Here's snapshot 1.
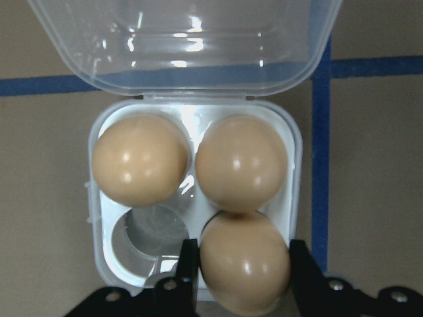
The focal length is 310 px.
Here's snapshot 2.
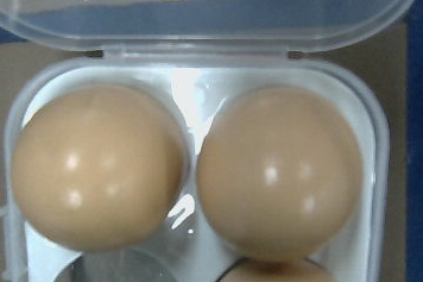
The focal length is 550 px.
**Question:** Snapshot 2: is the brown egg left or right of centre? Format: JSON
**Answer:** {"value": "left"}

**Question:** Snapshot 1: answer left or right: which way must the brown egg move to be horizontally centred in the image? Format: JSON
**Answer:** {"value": "right"}

